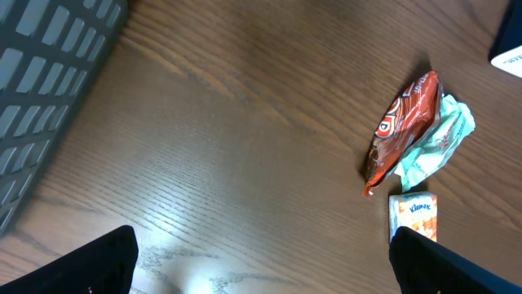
Prompt: How far left or right should I steer the arm to line up with the mint-green pouch?
[A] 19 cm right
[B] 19 cm left
Response: A

Prompt: Which way is the orange-red snack wrapper at (412, 117), left or right of the gripper jaws?
[A] left
[B] right
Response: B

Prompt: How far to go forward till I'm level with the orange-red snack wrapper at (412, 117)?
[A] 13 cm
[B] 22 cm
Response: B

